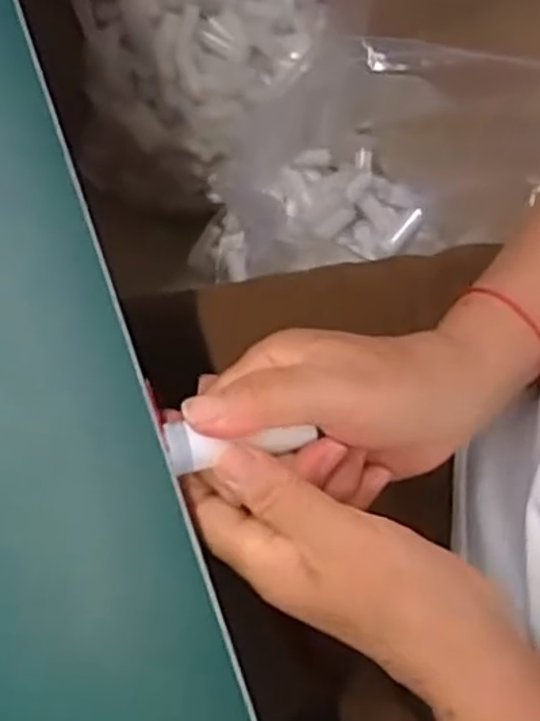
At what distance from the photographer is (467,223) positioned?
2.357 ft

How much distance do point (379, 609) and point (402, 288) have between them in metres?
0.28

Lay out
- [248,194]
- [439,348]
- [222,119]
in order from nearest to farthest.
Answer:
[439,348]
[248,194]
[222,119]

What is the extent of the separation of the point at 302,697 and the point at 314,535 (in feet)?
0.56

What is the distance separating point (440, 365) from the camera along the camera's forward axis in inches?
12.21

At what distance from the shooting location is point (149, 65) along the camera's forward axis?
0.96 m

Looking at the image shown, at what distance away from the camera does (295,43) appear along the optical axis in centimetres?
98.4

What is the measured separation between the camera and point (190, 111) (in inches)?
36.70

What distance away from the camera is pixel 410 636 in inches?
10.73

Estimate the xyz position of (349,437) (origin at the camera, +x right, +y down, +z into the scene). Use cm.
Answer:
(3.0, 3.0, 30.5)

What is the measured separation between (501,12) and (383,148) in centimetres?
45.8

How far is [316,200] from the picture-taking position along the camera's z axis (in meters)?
0.88

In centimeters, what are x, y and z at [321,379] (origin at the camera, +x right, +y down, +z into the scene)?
(1.9, 0.7, 29.4)

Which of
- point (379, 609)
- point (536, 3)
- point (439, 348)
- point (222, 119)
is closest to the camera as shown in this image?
point (379, 609)

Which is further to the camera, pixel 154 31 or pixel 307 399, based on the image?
pixel 154 31

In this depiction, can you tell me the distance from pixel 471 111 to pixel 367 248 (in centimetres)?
17.5

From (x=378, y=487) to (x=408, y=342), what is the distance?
6.0cm

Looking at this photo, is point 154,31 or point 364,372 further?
point 154,31

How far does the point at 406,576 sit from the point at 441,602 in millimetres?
16

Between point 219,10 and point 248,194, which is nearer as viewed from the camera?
point 248,194

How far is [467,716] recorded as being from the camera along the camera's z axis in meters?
0.27

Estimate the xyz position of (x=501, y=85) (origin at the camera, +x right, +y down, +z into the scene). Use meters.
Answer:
(0.184, -0.219, 0.663)

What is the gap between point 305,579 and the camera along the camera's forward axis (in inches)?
11.05
